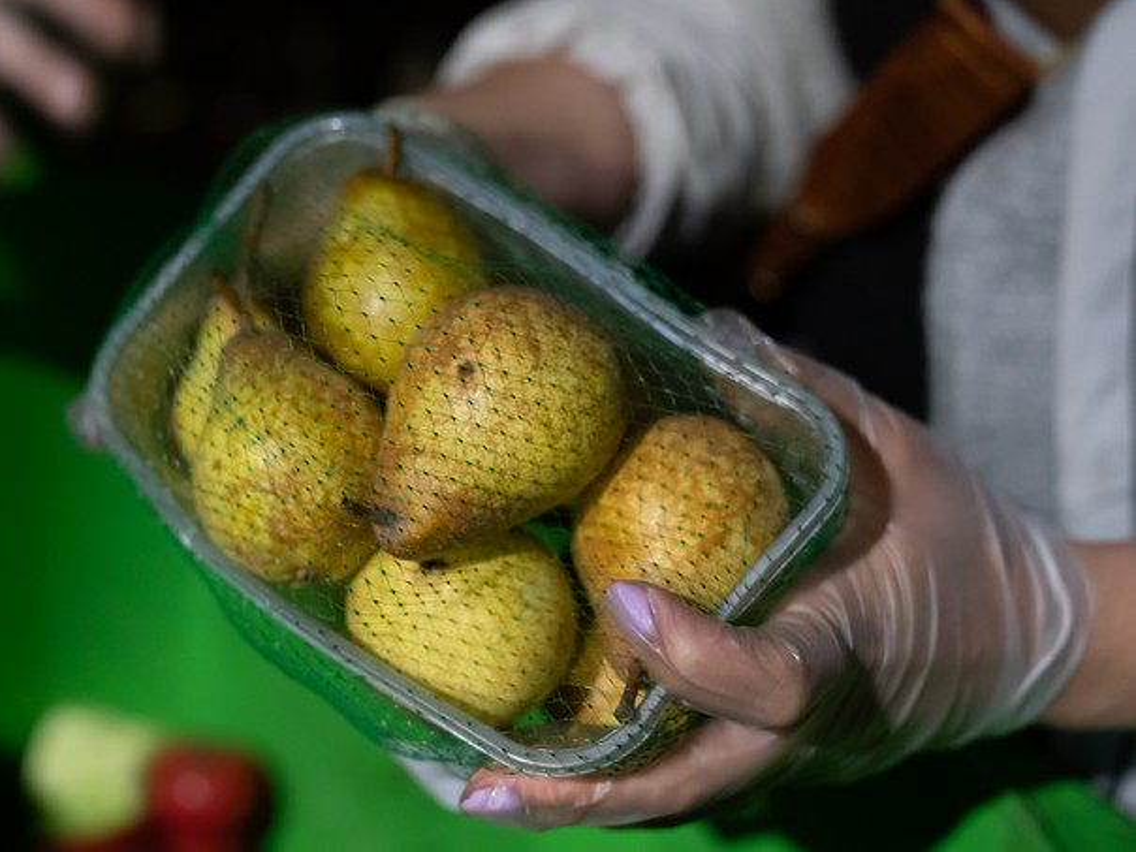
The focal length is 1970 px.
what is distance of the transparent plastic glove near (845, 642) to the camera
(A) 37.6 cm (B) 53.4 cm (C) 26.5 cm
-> B
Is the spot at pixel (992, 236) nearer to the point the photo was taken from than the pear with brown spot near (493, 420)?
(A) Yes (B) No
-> B
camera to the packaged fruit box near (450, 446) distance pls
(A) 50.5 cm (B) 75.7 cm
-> A
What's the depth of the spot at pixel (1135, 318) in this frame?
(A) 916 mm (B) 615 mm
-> B
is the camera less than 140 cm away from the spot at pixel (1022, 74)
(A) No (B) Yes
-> B
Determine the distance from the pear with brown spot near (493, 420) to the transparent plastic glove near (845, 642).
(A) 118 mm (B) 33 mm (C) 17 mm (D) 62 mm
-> A
